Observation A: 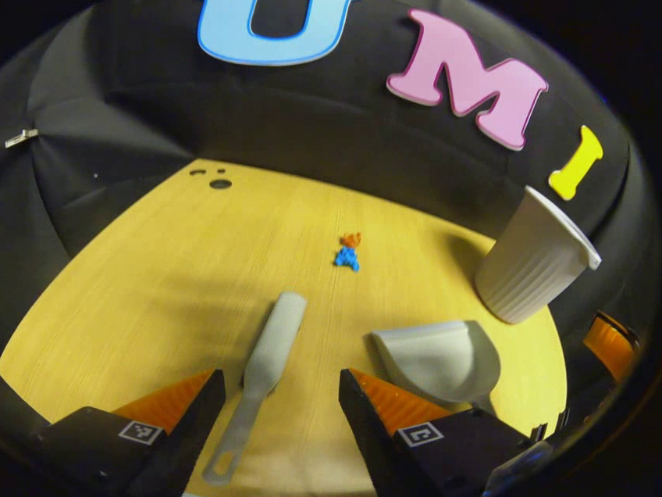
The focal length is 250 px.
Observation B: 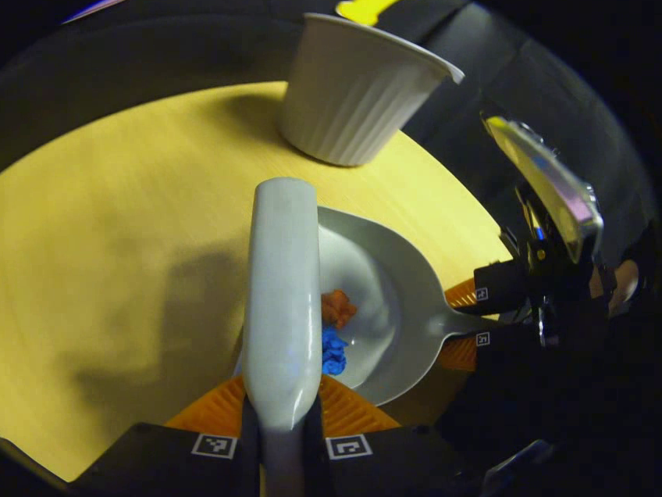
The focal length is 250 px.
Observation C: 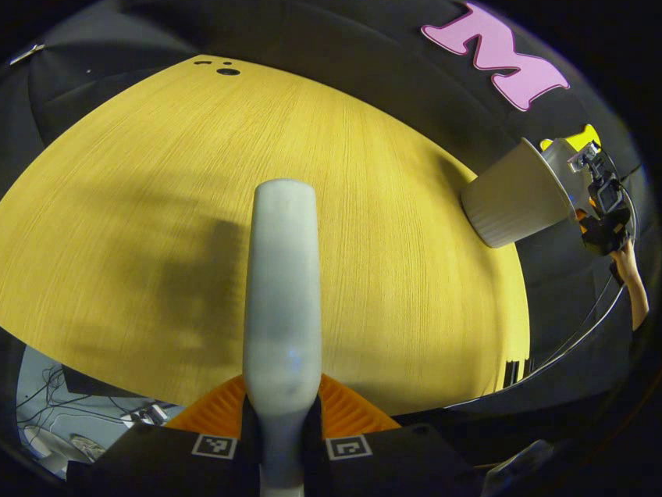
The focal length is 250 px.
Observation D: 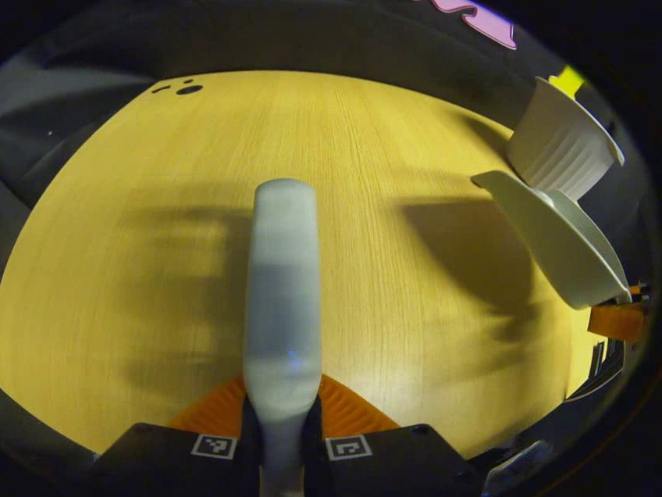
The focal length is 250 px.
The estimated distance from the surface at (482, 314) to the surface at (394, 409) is 0.12m.
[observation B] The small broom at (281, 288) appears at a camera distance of 0.11m.
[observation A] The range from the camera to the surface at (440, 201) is 0.65m.
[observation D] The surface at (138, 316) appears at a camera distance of 0.13m.
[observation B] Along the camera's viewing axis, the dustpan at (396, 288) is 0.27m out.
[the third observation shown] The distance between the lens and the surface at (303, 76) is 0.47m.
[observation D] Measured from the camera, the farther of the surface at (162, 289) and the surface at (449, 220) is the surface at (449, 220).
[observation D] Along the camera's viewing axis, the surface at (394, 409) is 0.13m out.
